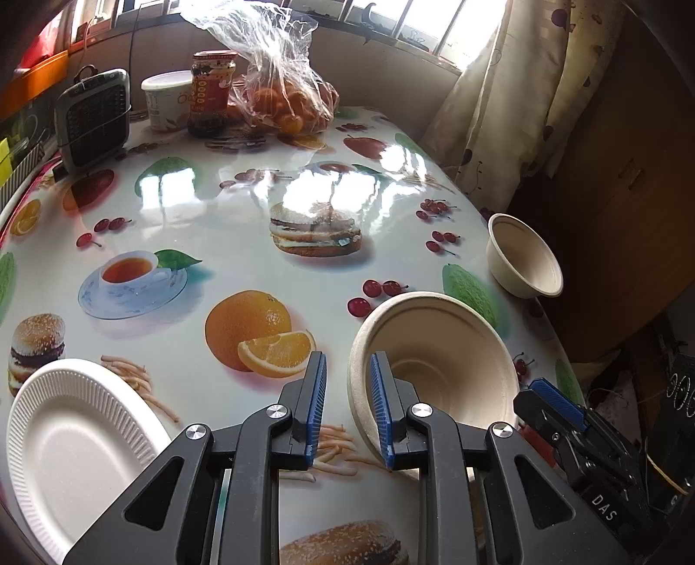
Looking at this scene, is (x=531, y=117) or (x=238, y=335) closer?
(x=238, y=335)

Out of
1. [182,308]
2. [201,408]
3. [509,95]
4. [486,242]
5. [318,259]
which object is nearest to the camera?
[201,408]

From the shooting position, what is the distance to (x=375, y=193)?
33.4cm

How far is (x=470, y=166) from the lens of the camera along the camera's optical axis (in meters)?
0.504

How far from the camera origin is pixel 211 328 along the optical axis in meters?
0.173

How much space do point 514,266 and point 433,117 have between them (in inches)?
23.00

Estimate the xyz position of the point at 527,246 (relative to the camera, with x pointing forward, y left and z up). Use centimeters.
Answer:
(31.3, -26.0, 6.5)

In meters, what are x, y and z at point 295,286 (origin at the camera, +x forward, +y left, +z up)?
(0.216, 0.041, 0.004)

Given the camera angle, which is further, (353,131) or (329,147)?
(353,131)

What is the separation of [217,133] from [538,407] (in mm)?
483

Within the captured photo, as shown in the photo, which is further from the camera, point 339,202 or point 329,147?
point 329,147

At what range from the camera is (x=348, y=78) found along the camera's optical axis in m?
0.503

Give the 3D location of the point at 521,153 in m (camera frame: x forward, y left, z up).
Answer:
(0.438, -0.390, 0.306)

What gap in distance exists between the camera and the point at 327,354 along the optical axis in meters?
0.191

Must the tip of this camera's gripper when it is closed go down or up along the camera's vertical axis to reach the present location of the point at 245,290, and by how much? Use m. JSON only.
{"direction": "up", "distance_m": 0.035}

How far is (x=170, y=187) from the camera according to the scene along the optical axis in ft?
0.771

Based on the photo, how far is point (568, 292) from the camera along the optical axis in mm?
703

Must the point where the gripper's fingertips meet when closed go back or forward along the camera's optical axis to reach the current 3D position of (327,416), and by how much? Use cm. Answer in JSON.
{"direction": "forward", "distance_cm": 3.5}

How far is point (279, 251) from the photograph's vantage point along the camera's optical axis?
231 millimetres

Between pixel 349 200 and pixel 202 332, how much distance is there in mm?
221

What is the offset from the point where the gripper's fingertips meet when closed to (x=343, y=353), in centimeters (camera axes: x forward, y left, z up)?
(6.6, 0.1, -1.1)

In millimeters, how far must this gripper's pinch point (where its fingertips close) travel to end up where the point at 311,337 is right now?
70

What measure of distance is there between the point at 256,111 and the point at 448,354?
0.415 m

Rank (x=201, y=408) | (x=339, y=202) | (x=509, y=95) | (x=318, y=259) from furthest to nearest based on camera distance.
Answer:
1. (x=509, y=95)
2. (x=339, y=202)
3. (x=318, y=259)
4. (x=201, y=408)

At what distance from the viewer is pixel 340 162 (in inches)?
13.99

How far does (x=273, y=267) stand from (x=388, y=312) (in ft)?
0.353

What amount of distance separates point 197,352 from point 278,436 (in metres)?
0.121
